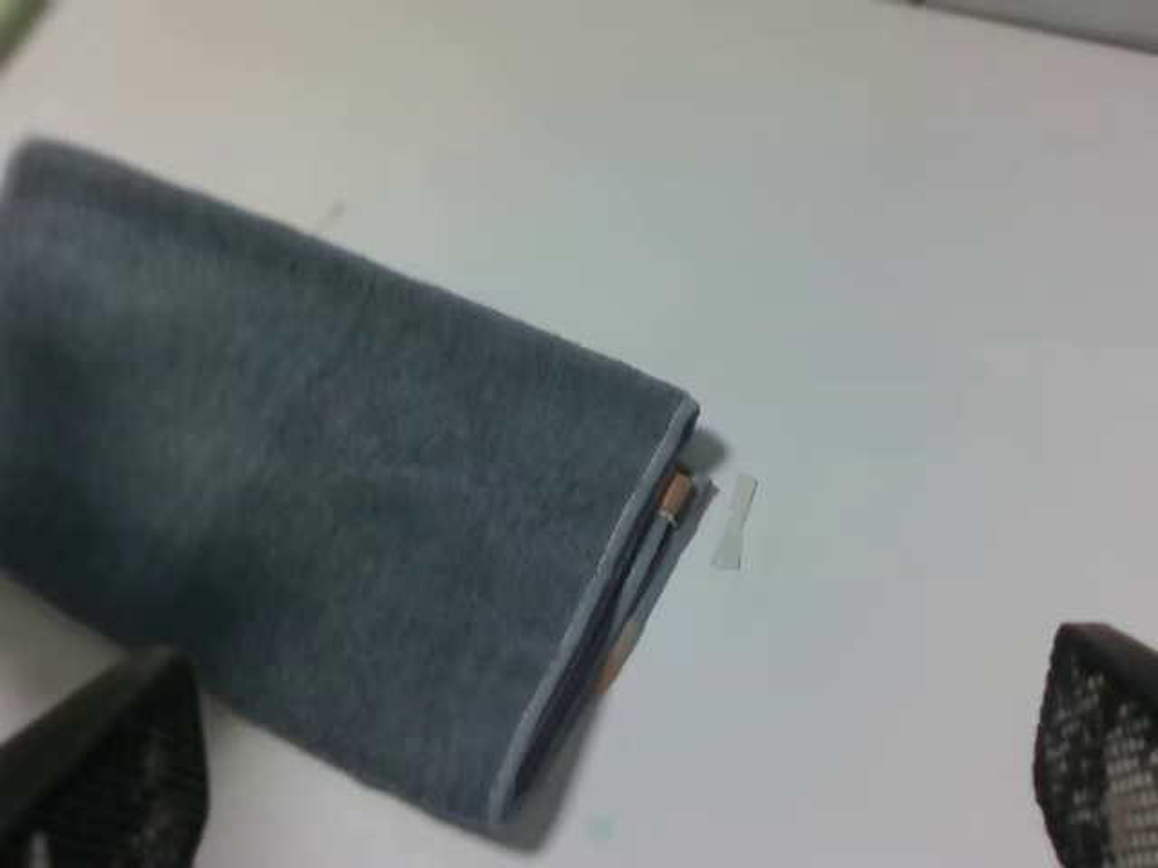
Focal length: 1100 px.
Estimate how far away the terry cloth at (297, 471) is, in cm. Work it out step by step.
True span ≈ 18.3 cm
Endpoints: (209, 688), (381, 268)
Span in the image = √((381 - 209)² + (688 - 268)²) = 454 px
Depth = focal length · true span / span in the image = 1100 · 18.3 / 454 = 44.3 cm
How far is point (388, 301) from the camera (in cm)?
46.5
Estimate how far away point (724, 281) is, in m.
0.477
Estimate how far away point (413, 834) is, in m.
0.384
